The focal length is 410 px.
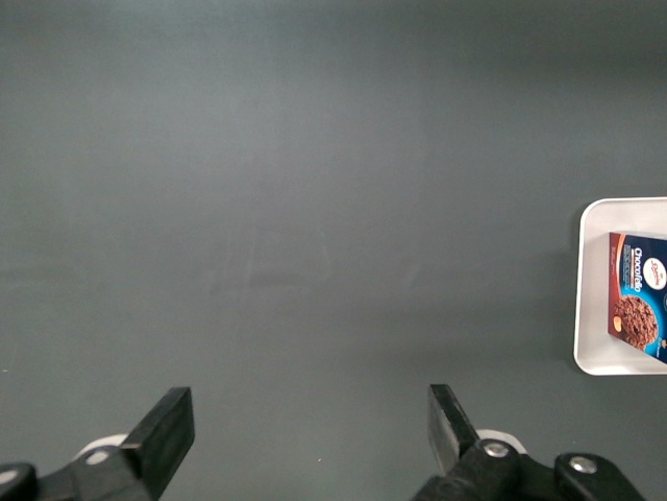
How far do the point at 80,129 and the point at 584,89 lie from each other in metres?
0.715

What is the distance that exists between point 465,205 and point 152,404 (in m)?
0.568

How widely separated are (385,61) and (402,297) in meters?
0.337

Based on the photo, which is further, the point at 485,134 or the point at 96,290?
the point at 96,290

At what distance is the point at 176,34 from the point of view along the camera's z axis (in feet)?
1.829

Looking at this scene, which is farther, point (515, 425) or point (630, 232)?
point (515, 425)

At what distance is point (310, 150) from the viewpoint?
0.577m

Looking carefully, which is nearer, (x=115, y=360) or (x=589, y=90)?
(x=589, y=90)

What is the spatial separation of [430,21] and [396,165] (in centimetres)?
19.8

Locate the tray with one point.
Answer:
[590, 282]

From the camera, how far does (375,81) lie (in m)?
0.561

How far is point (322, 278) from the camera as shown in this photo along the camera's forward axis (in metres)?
0.603

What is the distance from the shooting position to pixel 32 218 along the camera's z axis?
0.596 m

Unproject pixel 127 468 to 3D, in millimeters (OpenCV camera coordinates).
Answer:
(-53, 53, 101)

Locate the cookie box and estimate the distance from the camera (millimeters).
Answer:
[638, 303], 535 millimeters

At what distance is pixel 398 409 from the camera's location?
626 millimetres

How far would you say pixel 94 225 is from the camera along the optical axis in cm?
59.7

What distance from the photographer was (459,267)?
596 millimetres

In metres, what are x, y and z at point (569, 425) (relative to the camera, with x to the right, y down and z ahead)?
(0.362, 0.263, 0.623)
